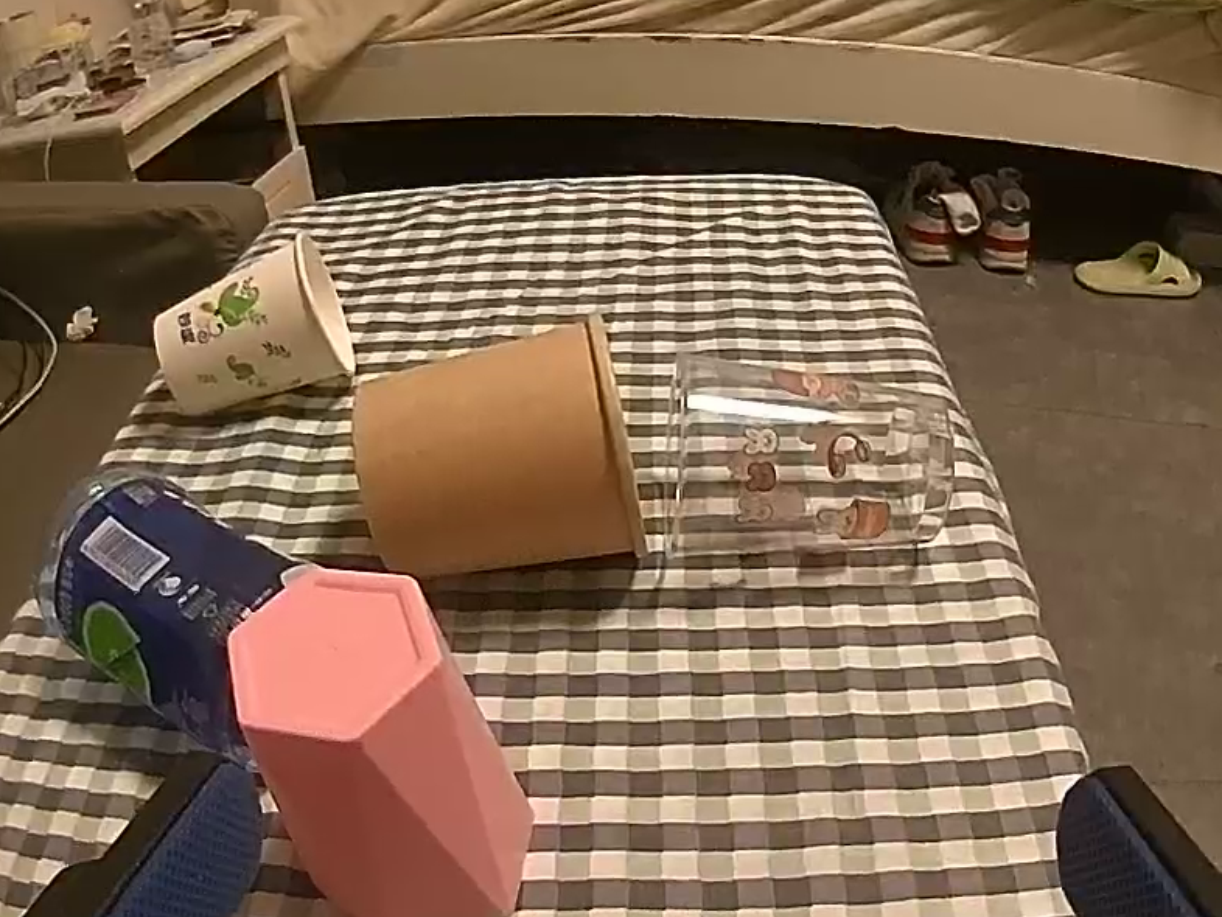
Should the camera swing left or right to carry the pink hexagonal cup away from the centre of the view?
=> right
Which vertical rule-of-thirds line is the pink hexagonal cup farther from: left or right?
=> right
